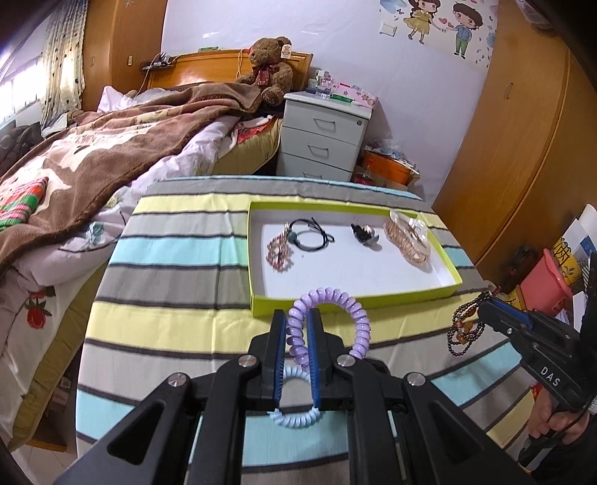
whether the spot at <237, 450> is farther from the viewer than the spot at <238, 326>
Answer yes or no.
no

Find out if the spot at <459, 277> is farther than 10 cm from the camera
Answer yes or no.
yes

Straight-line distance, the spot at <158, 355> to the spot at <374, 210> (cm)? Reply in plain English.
Estimated: 33.6 cm.

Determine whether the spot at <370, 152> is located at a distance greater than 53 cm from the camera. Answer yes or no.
yes

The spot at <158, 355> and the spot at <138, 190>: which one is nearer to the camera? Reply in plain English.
It looks like the spot at <158, 355> is nearer.

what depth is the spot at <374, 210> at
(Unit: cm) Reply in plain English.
Depth: 33.3 cm.

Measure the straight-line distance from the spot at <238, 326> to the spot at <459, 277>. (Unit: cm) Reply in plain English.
Straight line: 28.7 cm.

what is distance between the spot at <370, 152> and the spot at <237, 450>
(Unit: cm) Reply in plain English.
137.1 cm

